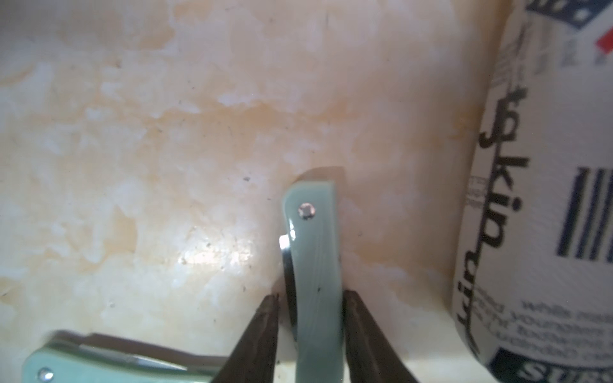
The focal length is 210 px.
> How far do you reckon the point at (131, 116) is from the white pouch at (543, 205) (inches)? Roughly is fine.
roughly 6 in
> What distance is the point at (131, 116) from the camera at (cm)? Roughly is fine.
roughly 9 cm
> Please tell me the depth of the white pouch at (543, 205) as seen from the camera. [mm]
roughly 61 mm
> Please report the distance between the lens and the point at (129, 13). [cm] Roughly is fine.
roughly 8 cm
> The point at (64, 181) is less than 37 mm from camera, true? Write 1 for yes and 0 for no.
0
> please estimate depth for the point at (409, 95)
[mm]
roughly 86 mm
